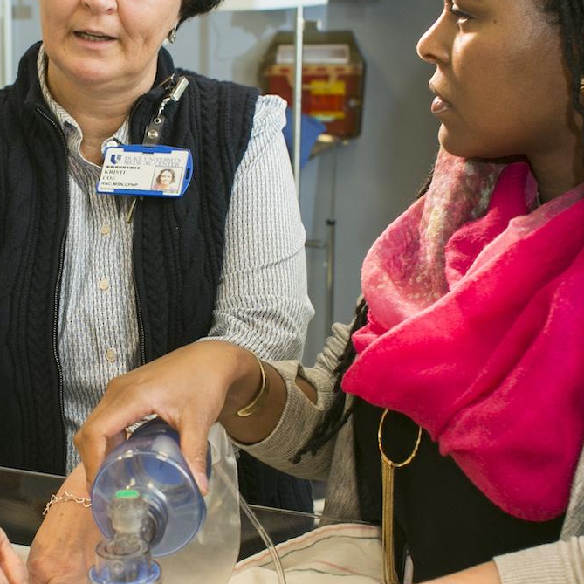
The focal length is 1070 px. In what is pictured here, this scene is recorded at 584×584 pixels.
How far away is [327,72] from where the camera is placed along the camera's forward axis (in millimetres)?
4079

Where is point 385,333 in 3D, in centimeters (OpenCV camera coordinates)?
(11, 5, 129)

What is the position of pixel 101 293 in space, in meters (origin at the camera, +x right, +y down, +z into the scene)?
(-0.30, 0.00, 1.72)

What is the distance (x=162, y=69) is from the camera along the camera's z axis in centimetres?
184

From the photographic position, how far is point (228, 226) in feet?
5.79

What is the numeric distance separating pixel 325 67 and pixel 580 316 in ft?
10.1

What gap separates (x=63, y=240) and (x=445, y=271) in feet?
2.18

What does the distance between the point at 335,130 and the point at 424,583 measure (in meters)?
3.21

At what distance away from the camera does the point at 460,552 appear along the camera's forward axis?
125 cm

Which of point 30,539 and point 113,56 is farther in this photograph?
point 113,56

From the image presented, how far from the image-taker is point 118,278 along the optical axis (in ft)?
5.66

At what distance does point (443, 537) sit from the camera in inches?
50.2

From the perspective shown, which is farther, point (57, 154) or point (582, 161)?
point (57, 154)

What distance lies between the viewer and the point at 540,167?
1.24m

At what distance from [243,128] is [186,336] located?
362 millimetres

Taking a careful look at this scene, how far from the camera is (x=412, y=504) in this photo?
132 cm

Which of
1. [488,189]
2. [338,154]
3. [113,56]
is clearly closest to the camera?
[488,189]

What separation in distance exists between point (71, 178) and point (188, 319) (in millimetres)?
295

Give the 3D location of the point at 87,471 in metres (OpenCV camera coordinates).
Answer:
(-0.23, 0.20, 1.22)

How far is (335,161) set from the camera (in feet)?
14.0

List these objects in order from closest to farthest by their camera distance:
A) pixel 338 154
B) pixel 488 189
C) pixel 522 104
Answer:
pixel 522 104 → pixel 488 189 → pixel 338 154

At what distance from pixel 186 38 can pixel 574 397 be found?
10.9 ft

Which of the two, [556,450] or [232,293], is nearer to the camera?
[556,450]
